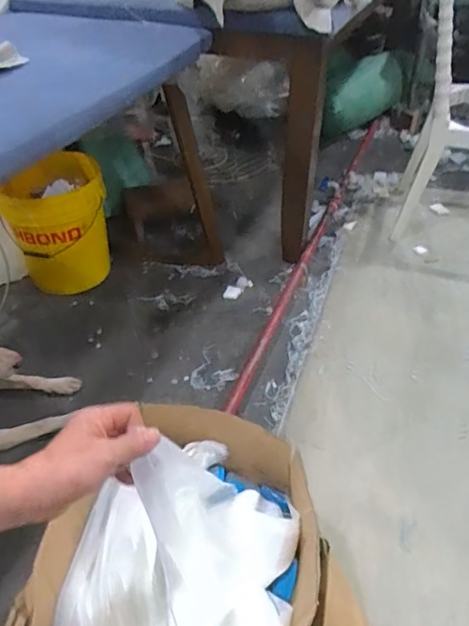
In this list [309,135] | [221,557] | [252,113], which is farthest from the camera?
[252,113]

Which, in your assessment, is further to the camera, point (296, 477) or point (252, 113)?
point (252, 113)

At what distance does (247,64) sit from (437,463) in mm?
2031

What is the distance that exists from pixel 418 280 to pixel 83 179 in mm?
1114

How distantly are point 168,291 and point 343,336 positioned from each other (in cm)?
56.5

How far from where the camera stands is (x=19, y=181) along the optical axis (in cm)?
149.0

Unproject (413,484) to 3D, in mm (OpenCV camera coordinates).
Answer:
(390, 373, 1126)

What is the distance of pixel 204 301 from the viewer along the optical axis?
62.30 inches

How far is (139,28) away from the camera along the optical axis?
1.283m

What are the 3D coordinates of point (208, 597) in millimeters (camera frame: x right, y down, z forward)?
(-39, 412, 738)

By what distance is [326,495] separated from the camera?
3.572 feet

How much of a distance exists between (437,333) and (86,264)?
1088 millimetres

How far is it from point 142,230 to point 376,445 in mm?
1038

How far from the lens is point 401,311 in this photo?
1.525m

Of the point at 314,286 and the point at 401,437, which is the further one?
the point at 314,286

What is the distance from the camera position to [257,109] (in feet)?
8.702

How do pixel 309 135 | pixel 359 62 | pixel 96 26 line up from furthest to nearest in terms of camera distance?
pixel 359 62 → pixel 309 135 → pixel 96 26

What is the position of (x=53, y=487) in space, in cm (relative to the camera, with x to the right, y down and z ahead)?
(-15.8, 15.1, 43.4)

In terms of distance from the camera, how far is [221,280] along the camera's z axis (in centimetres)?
166.6

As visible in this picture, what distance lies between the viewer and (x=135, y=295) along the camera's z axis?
1.590 meters

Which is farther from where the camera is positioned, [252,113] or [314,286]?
[252,113]

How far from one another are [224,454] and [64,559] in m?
0.297

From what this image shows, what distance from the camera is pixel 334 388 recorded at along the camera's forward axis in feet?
4.330
